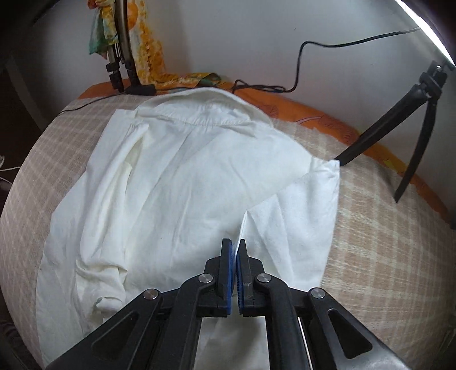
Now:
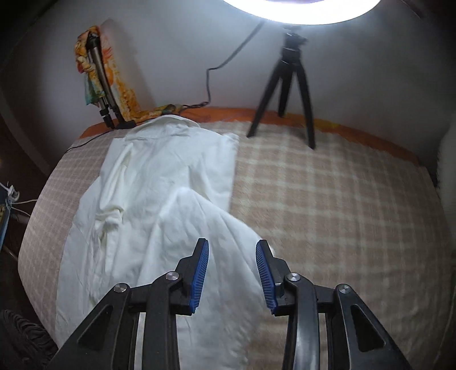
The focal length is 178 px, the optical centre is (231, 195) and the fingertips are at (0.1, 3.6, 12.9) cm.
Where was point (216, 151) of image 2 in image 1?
[307, 194]
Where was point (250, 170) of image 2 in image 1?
[344, 228]
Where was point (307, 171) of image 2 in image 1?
[393, 237]
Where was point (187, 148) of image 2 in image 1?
[257, 166]
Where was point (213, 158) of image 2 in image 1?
[301, 208]
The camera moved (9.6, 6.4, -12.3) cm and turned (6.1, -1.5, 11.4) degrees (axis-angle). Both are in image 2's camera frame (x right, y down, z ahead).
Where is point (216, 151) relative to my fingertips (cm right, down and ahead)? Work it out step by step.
Match in image 1: (307, 194)
Lens distortion: small
Corrected for the turn = (307, 194) rotated by (-6.1, 1.5, -11.4) degrees = (313, 197)
Shift in x = 313 − 216 = 97 px
Pixels from centre = 313 − 231 = 82 px
Depth = (focal length × move right − pixels from centre × move ahead) ÷ shift = (178 × 9.6 − 82 × (-12.3)) ÷ 97 = (1708.8 − (-1008.6)) ÷ 97 = 2717.4 ÷ 97 = 28.0 cm
Right of the camera ≈ -2.4 cm
Down from the camera ≈ -7.1 cm
From the fingertips = (right, down, depth) − fingertips = (-2.4, -7.1, 28.0) − (0.1, 3.6, 12.9) = (-2.5, -10.7, 15.1) cm
Between the fingers? no
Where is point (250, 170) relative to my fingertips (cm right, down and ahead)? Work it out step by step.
Match in image 1: (344, 228)
Lens distortion: too large to triangulate
Depth ≈ 27.0 cm
Right of the camera = (x − centre x) × depth ÷ focal length = (250 − 231) × 27.0 ÷ 178 = 2.9 cm
Down from the camera = (y − centre y) × depth ÷ focal length = (170 − 195) × 27.0 ÷ 178 = -3.8 cm
From the fingertips = (right, down, depth) − fingertips = (2.9, -3.8, 27.0) − (0.1, 3.6, 12.9) = (2.8, -7.4, 14.1) cm
Between the fingers? no
